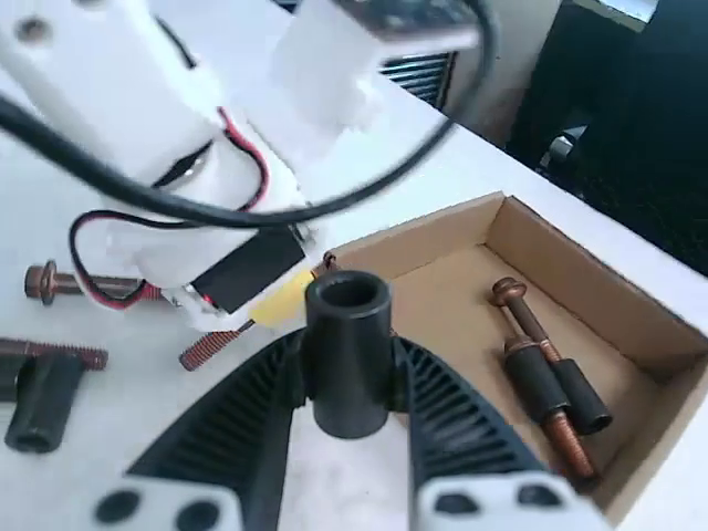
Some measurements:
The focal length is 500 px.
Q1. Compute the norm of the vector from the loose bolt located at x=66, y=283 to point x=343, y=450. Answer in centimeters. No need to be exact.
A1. It's about 14 centimeters.

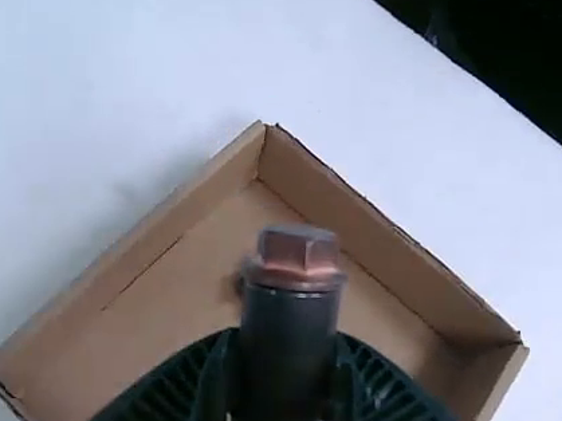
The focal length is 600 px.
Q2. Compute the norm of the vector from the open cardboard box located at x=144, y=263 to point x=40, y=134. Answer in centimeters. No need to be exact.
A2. It's about 9 centimeters.

